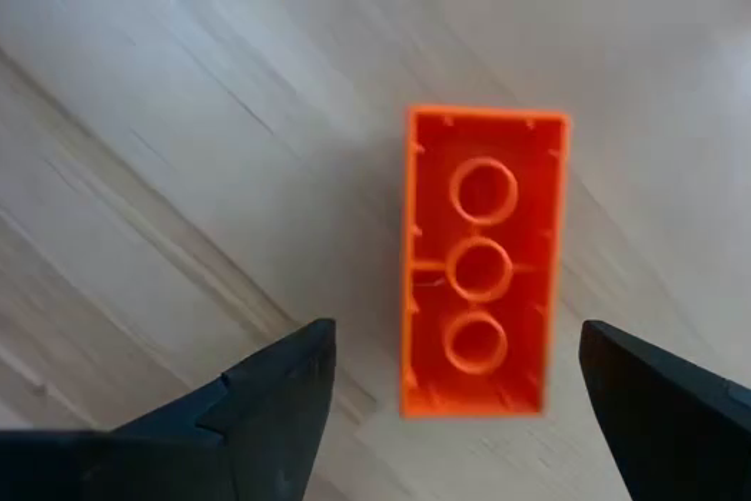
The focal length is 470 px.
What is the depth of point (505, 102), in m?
0.109
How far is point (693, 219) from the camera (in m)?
0.119
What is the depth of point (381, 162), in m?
0.109
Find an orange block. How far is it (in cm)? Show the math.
Position in the image: (487, 155)
Opposite edges: (475, 414), (489, 110)
Size in the image = sqrt((489 - 475)^2 + (414 - 110)^2) = 304 px
True size: about 6.2 cm
Distance from the camera = focal length * true size / size in the image = 470 * 6.2 / 304 = 9.6 cm
